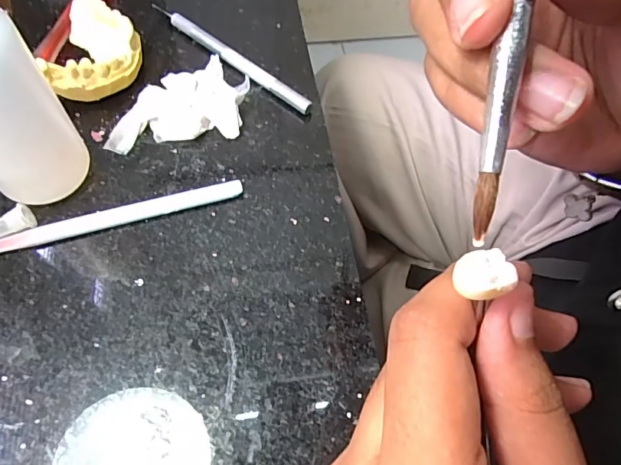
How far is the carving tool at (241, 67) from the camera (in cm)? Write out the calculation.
Edge pixels: (152, 3), (310, 111)
Physical size across the view ≈ 11.8 cm
Size in pixels = √((310 - 152)² + (111 - 3)²) = 191 px
Focal length ≈ 460 px
Depth = focal length × physical size / size in pixels = 460 × 11.8 / 191 = 28.4 cm
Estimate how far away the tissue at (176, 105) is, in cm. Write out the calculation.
Edge pixels: (104, 144), (241, 124)
Physical size across the view ≈ 7.9 cm
Size in pixels = √((241 - 104)² + (144 - 124)²) = 138 px
Depth = focal length × physical size / size in pixels = 460 × 7.9 / 138 = 26.3 cm
